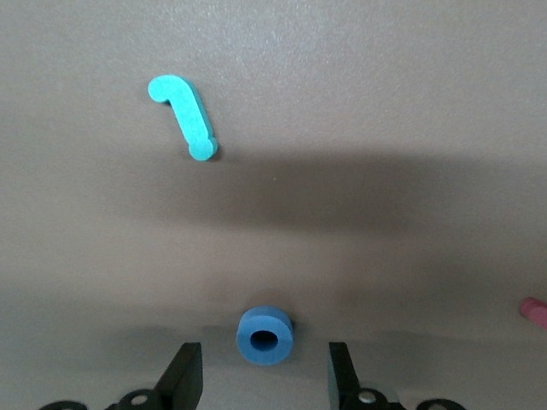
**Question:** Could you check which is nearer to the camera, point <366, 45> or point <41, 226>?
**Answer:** point <366, 45>

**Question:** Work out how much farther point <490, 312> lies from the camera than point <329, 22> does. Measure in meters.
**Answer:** 0.024 m

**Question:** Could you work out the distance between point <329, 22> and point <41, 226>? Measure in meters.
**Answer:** 0.141 m

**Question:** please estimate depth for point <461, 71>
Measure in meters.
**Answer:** 0.141 m

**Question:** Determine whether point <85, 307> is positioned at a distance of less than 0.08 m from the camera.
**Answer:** no

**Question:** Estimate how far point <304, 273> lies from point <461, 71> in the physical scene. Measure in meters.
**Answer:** 0.099 m

